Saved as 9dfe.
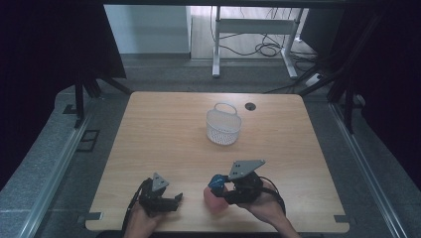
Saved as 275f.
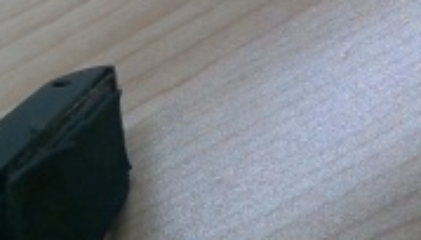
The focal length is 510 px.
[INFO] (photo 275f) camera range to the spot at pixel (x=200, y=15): 4.8 inches.
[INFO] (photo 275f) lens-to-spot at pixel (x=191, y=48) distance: 4.7 inches.
